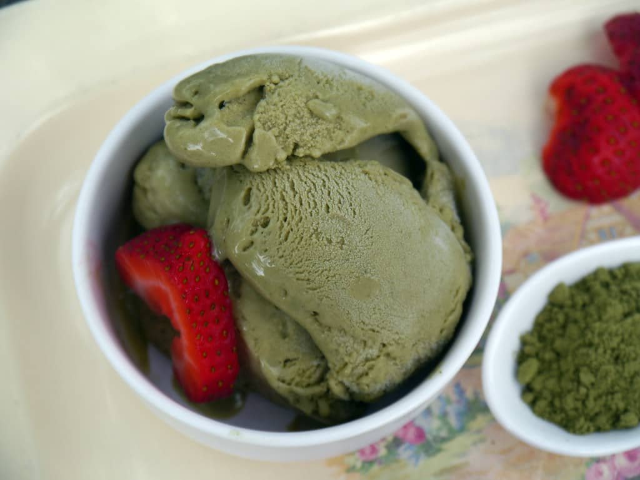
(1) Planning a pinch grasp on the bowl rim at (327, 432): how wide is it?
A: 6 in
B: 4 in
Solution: B
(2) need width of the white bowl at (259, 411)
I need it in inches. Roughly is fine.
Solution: 4 in.
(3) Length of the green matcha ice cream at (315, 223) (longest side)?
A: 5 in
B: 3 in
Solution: B
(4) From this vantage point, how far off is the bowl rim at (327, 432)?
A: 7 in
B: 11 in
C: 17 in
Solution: A
